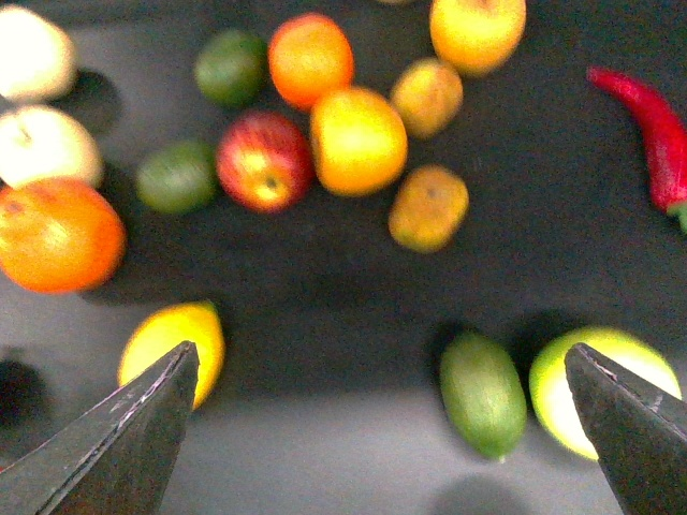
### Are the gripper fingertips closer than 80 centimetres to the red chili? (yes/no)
Yes.

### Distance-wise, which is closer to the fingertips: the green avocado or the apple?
green avocado

